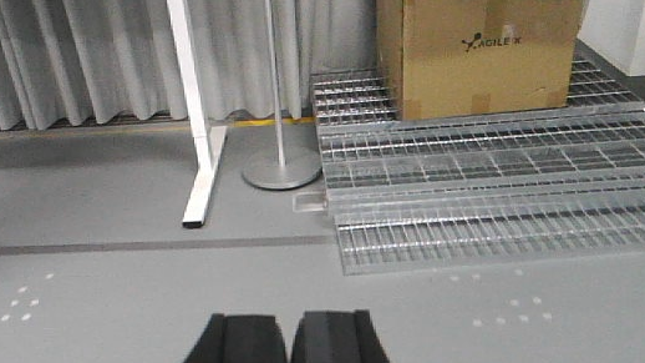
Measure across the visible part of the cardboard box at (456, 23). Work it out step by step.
Actual span ≈ 59.9 cm
Edges: (377, 23), (579, 23)
Apparent span = 579 - 377 = 202 px
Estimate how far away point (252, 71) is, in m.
2.292
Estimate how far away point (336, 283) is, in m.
1.519
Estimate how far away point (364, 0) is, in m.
2.258
